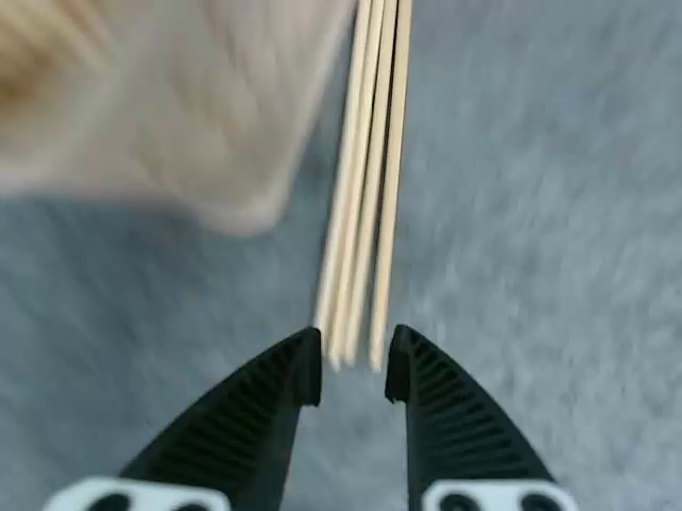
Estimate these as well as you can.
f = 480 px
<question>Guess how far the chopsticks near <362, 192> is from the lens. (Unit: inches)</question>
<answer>The camera is 8.6 in from the chopsticks near <362, 192>.</answer>
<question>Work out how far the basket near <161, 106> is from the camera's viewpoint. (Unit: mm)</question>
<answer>217 mm from the camera.</answer>
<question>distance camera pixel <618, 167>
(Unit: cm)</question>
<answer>It's 21.7 cm away.</answer>
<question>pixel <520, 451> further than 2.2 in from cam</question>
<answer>Yes.</answer>
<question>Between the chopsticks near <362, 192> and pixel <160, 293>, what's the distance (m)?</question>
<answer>0.101 m or so.</answer>
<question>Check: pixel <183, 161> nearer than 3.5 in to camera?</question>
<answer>No.</answer>
